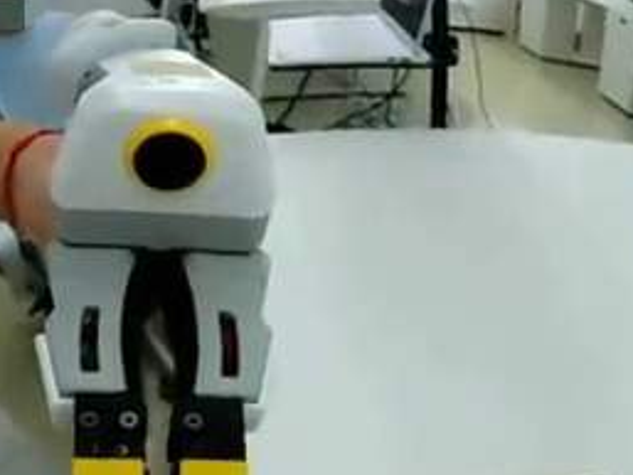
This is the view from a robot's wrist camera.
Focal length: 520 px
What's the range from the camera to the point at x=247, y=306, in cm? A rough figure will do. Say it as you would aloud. Eighteen centimetres.
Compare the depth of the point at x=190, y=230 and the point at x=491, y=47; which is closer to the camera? The point at x=190, y=230.
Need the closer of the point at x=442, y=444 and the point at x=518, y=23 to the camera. The point at x=442, y=444.
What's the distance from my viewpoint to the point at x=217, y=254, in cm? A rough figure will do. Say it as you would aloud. Nineteen centimetres.
